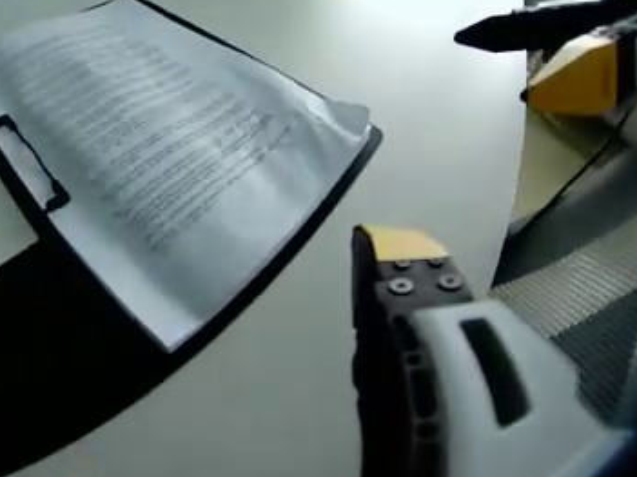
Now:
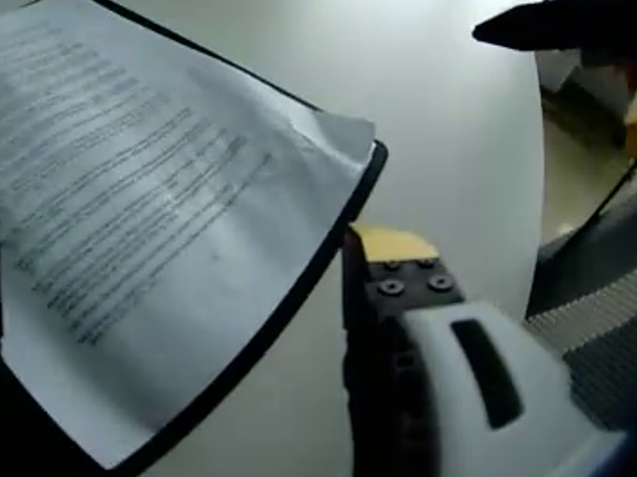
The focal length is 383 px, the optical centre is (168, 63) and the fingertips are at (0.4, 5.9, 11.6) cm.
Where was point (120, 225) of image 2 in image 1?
[181, 169]
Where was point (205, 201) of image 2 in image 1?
[242, 156]
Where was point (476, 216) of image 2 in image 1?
[455, 190]
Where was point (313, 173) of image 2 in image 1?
[322, 143]
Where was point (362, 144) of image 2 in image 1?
[359, 123]
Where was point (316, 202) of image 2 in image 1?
[324, 163]
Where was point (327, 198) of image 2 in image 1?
[333, 161]
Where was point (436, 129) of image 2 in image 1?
[426, 120]
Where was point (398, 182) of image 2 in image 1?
[392, 158]
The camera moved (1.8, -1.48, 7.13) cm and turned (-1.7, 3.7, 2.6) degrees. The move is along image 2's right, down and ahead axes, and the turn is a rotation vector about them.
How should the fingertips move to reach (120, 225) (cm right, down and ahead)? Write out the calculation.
Same point in image 1: (181, 169)
Lens distortion: too large to triangulate
Depth by eye ≈ 16.4 cm
Right of the camera ≈ -2.2 cm
Down from the camera ≈ 7.5 cm
Offset = (right, down, depth) − fingertips = (-2.2, 7.5, 16.4) − (0.4, 5.9, 11.6) = (-2.6, 1.6, 4.8) cm
Between the fingers? no
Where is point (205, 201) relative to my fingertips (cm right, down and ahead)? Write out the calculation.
Same point in image 1: (242, 156)
Lens distortion: small
Corrected for the turn = (242, 156) rotated by (1.7, -3.7, -2.6) degrees = (220, 140)
Disparity in y = 140 − 201 = -61 px
Pixels from centre = 140 − 63 = 77 px
Depth = (focal length × move down − pixels from centre × move ahead) ÷ disparity = (383 × (-1.48) − 77 × 7.13) ÷ (-61) = (-566.84 − 549.01) ÷ (-61) = -1115.85 ÷ (-61) = 18.3 cm
Right of the camera ≈ 1.9 cm
Down from the camera ≈ 7.0 cm
Offset = (right, down, depth) − fingertips = (1.9, 7.0, 18.3) − (0.4, 5.9, 11.6) = (1.5, 1.1, 6.7) cm
Between the fingers? no
